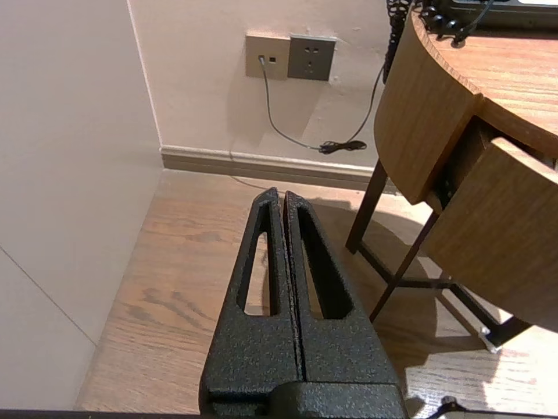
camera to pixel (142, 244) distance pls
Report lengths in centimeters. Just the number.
86.8
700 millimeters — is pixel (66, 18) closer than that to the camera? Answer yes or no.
yes
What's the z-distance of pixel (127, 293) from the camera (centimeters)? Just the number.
78.7
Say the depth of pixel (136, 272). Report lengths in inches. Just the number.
32.3
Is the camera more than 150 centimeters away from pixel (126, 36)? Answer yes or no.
no
